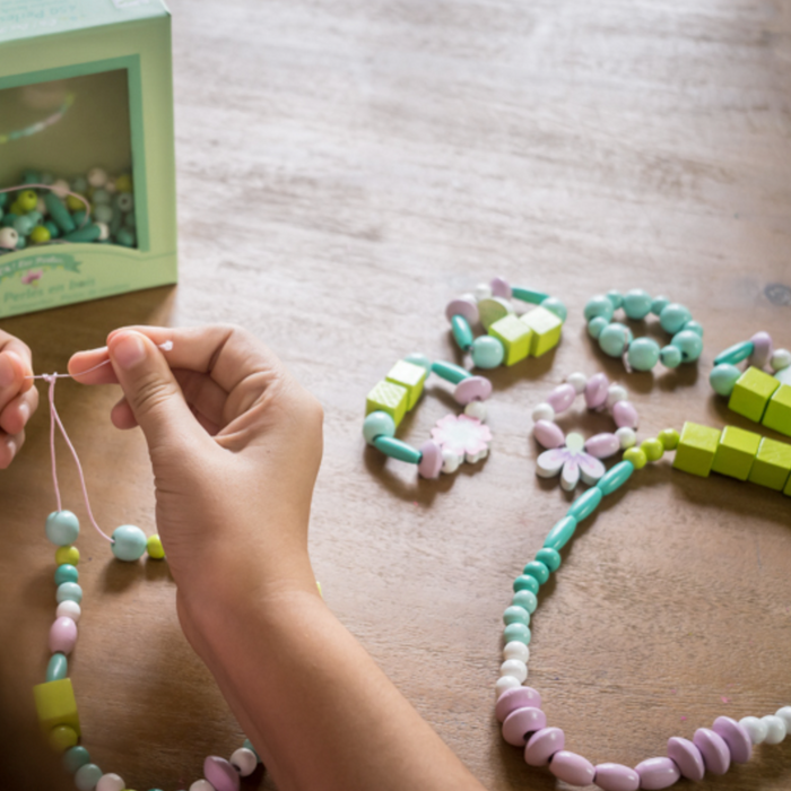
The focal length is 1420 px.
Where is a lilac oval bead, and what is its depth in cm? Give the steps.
Position in the image: (713, 750)
Opposite edges: (700, 728), (724, 772)
Size in the image = √((724 − 700)² + (772 − 728)²) = 50 px
Physical size ≈ 1.4 cm
Distance from the camera = focal length × physical size ÷ size in the image = 1420 × 1.4 ÷ 50 = 39.8 cm
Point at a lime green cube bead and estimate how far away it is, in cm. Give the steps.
Position in the image: (753, 393)
Opposite edges: (741, 414), (764, 372)
Size in the image = √((764 − 741)² + (414 − 372)²) = 48 px
Physical size ≈ 1.7 cm
Distance from the camera = focal length × physical size ÷ size in the image = 1420 × 1.7 ÷ 48 = 50.3 cm
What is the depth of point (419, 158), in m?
0.610
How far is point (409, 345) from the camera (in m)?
0.522
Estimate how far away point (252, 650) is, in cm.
36.5
